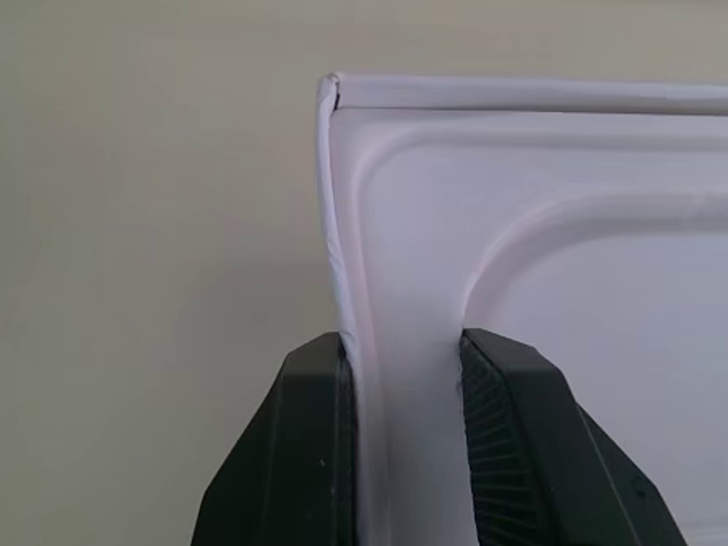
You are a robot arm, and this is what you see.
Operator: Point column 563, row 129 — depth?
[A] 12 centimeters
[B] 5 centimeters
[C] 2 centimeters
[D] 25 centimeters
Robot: [A] 12 centimeters
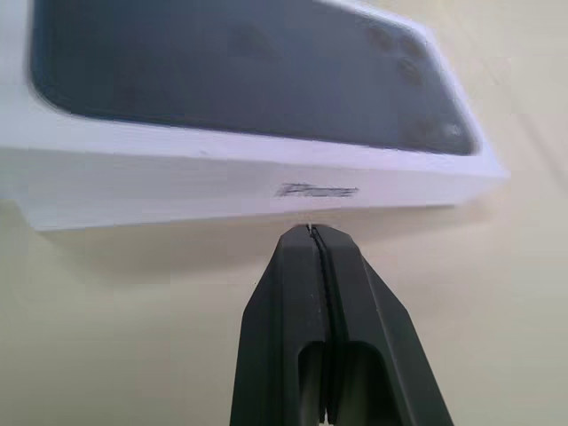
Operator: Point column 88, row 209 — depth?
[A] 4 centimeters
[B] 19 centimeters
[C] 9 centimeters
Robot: [C] 9 centimeters
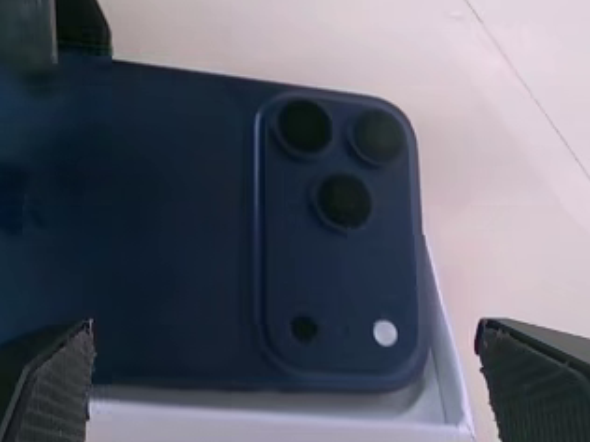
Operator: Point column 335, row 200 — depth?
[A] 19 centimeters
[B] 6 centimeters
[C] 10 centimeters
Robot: [A] 19 centimeters
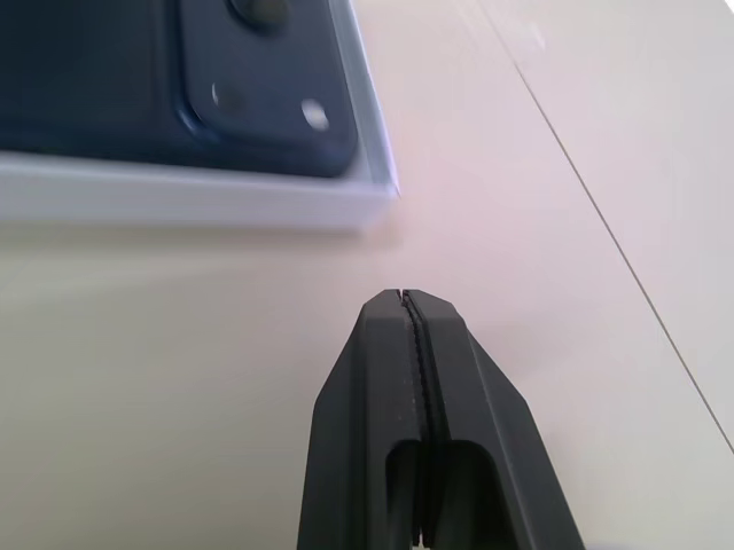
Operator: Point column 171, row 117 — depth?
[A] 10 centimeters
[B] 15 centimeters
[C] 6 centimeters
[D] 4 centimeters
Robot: [A] 10 centimeters
